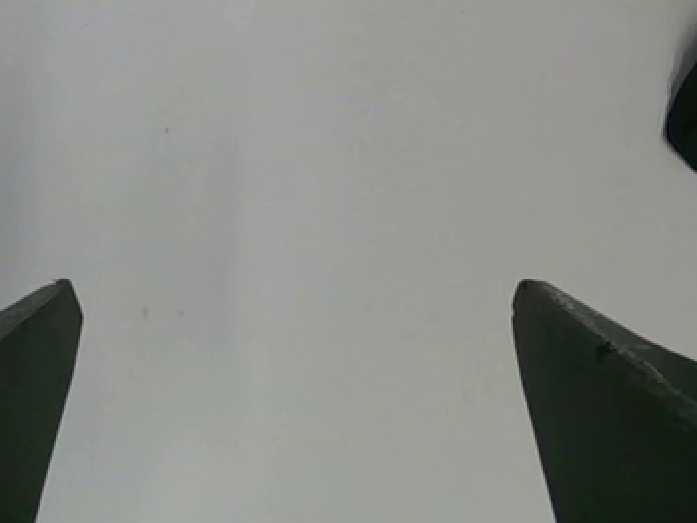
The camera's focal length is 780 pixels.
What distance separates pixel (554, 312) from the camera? 0.131m or so.
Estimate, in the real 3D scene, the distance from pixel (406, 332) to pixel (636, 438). Looks like 0.265m.
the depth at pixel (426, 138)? I'd say 0.374m.
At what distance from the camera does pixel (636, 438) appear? Around 0.100m.
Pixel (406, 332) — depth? 0.365m.
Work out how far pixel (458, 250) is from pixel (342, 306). ~0.066m
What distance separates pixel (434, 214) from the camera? 0.374m, roughly.
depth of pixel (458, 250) It's 0.378m away.
